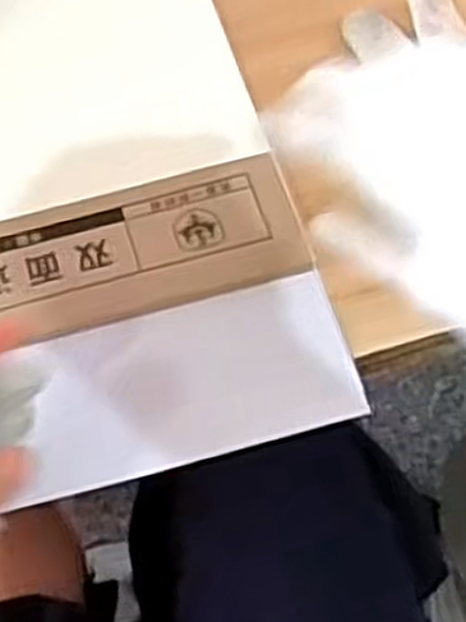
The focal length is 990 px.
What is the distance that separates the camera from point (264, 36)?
50.4 cm

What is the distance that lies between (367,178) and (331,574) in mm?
246

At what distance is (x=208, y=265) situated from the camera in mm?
454

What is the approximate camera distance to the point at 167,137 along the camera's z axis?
47.5cm

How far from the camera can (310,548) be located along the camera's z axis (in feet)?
1.745

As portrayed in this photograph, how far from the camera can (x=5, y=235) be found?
0.452 meters

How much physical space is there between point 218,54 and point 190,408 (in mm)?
183

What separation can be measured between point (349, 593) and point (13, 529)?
17.5 cm

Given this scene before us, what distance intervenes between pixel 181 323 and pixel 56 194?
0.282 feet

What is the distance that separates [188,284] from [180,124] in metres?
0.084

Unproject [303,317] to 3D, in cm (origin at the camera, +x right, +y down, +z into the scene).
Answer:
(3.1, 0.2, 44.9)

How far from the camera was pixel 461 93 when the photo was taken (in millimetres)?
368

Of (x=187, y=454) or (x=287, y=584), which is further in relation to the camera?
(x=287, y=584)

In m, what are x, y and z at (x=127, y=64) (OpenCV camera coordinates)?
(-0.053, -0.125, 0.491)

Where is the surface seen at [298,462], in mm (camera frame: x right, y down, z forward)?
(33, 80, 540)

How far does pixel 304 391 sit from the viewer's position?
0.440 meters

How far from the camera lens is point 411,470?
131.5 cm

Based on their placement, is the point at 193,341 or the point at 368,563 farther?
the point at 368,563

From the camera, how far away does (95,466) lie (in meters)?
0.419

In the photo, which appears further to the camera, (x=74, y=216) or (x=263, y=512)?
(x=263, y=512)

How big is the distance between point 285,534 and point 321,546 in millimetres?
19
